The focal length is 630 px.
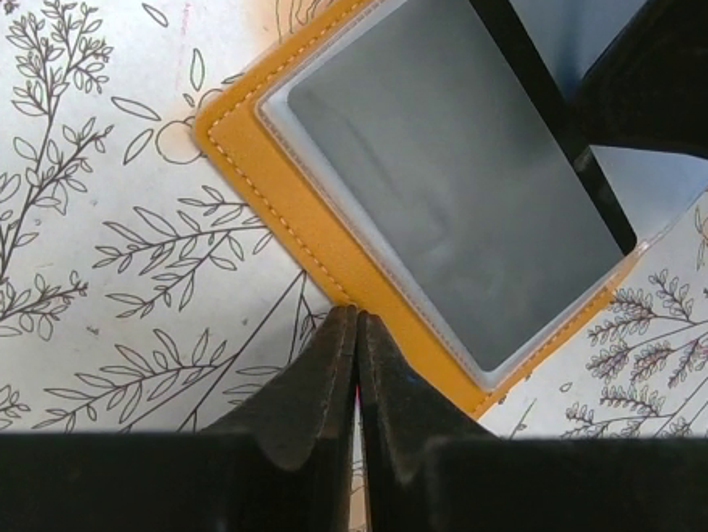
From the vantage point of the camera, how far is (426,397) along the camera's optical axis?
0.302 ft

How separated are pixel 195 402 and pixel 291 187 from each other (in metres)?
0.053

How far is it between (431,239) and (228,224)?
0.047 meters

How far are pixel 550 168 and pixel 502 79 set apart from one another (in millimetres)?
25

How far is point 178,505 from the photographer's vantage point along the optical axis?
3.2 centimetres

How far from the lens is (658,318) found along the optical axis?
190mm

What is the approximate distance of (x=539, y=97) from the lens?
15.0 cm

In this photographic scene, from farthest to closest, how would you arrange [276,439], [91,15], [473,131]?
1. [473,131]
2. [91,15]
3. [276,439]

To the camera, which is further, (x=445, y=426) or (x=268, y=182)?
(x=268, y=182)

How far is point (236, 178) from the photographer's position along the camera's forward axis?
0.446 ft

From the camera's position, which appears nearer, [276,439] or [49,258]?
[276,439]

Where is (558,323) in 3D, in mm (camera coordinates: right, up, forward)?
(54, -15, 167)

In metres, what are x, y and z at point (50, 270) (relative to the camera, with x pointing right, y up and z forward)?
(-0.061, -0.001, 0.127)

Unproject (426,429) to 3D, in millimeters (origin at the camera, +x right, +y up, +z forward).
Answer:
(9, -20, 80)

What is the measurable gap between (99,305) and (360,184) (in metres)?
0.061

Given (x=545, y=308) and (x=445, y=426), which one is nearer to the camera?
(x=445, y=426)

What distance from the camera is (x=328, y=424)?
81 millimetres

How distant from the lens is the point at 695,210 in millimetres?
187

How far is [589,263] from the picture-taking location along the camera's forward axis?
0.164 m

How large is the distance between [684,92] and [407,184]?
6.0 cm

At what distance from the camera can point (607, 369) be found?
0.186m

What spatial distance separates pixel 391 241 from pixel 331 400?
0.063 metres

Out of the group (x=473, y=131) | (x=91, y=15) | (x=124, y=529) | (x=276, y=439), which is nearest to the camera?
(x=124, y=529)
